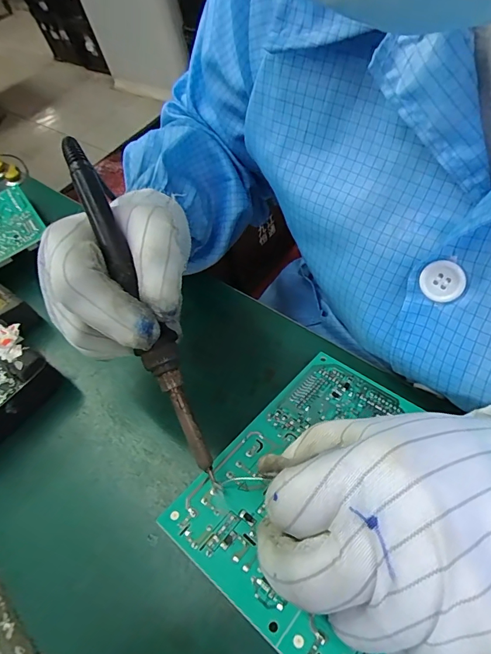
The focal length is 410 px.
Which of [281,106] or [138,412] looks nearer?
[281,106]

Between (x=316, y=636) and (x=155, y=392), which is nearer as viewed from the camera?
(x=316, y=636)

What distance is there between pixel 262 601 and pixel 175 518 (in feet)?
0.18

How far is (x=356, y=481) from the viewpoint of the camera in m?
0.14

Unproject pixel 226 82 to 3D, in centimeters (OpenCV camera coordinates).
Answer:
(-1.4, -18.7, 30.9)

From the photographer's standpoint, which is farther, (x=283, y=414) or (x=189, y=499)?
(x=283, y=414)

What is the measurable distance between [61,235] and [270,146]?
0.417ft

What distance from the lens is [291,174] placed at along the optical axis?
0.23 meters

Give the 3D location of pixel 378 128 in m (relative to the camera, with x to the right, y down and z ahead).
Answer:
(0.068, -0.102, 0.208)

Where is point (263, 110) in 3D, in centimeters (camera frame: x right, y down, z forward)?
(1.0, -12.4, 23.2)

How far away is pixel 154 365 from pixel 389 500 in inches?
4.74

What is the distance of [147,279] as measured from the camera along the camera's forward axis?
200 mm

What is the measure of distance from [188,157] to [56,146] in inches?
93.18

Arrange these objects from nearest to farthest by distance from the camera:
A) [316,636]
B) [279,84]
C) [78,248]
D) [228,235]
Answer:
[316,636] < [78,248] < [279,84] < [228,235]

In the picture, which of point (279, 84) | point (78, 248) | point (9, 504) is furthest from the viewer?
point (9, 504)

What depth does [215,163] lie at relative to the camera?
1.051 feet

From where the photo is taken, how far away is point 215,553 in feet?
0.62

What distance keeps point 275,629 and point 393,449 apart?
9.4 cm

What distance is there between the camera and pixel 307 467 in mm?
156

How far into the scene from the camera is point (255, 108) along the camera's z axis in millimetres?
236

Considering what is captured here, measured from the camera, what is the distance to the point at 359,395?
247 millimetres

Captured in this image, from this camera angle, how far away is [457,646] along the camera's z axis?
0.421 ft

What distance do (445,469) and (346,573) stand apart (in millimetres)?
49
